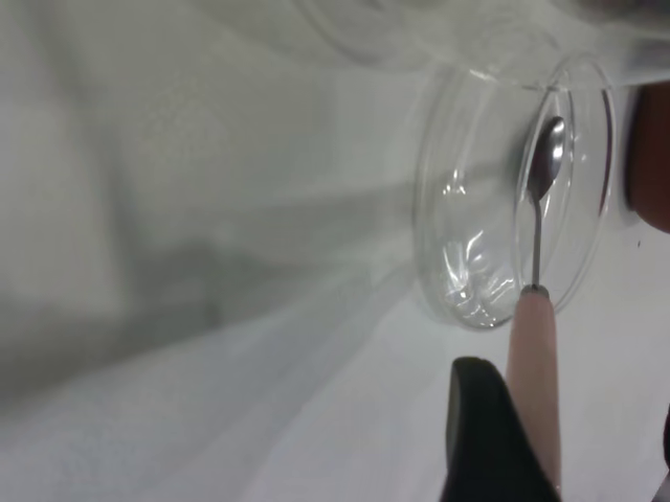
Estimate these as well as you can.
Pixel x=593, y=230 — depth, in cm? That's 30.1 cm.
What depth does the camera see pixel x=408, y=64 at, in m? I'd estimate 0.163 m.
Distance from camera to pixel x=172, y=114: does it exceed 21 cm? no
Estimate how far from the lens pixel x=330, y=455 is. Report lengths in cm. Pixel x=330, y=455 sits about 17.5 cm away.
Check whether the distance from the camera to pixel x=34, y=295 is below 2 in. no
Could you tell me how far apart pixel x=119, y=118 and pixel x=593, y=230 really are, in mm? Somewhere around 248 mm.
